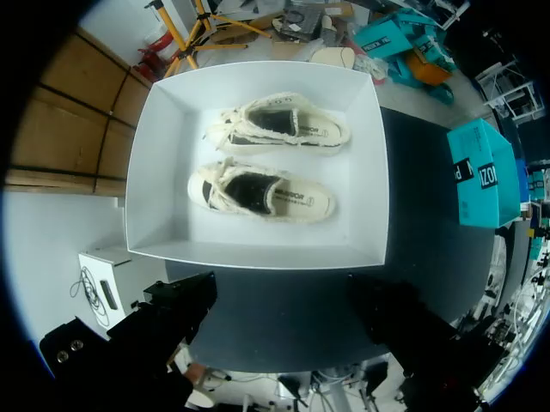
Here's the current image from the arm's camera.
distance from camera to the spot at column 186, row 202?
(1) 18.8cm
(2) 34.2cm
2

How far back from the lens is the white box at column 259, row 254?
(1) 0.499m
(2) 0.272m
2

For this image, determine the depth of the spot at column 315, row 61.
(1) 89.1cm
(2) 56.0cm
1

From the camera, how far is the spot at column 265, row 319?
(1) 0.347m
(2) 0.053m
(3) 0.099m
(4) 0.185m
1

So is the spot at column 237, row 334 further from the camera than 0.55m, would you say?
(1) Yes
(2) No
2

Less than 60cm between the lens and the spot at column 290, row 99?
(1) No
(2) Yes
2

